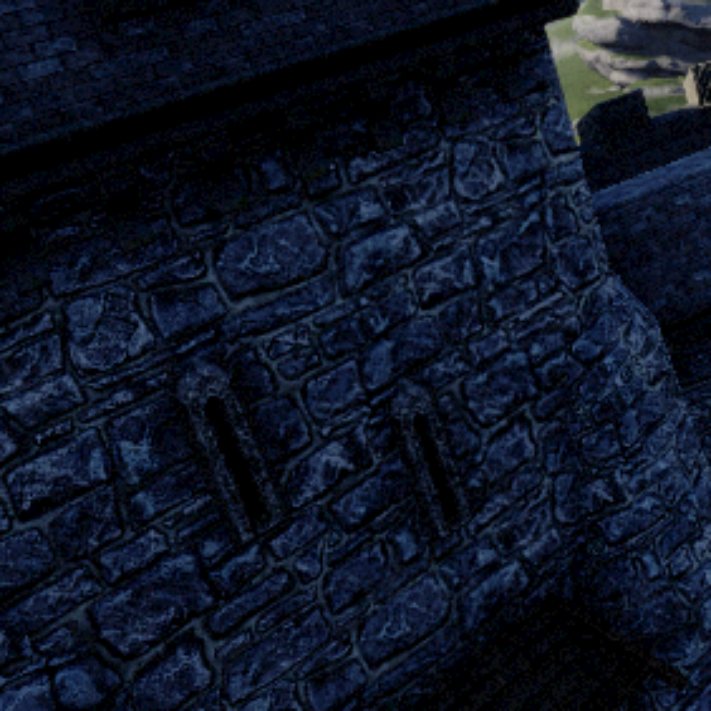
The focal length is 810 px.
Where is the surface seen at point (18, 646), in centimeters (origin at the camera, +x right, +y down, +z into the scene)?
(-310, 262, 907)

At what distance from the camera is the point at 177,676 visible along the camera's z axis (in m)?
9.86

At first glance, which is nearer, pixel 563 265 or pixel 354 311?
pixel 354 311

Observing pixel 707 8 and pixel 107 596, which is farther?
pixel 707 8

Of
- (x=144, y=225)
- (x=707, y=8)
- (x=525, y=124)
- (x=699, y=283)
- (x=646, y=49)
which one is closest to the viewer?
(x=144, y=225)

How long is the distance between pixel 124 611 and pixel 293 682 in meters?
2.26

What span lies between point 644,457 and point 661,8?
206 feet

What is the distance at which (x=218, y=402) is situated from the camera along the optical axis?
30.4ft

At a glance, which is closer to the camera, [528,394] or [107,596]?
[107,596]

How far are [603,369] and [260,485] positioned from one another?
4.98m

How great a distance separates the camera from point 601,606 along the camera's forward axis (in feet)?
40.2

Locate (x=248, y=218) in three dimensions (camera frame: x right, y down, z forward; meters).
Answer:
(-1.14, -1.54, 9.01)

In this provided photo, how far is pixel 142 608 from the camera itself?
9.52 m

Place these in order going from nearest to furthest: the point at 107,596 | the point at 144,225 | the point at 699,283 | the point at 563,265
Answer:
the point at 144,225, the point at 107,596, the point at 563,265, the point at 699,283

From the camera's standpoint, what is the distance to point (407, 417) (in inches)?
405

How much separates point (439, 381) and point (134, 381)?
144 inches

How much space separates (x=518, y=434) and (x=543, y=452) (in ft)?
1.79

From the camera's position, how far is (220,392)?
922cm

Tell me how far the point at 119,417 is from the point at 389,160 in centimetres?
402

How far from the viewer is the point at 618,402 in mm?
11527

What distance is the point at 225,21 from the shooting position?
26.1ft

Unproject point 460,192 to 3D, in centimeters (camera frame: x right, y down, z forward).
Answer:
(134, -208, 1006)

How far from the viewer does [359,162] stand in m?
9.40
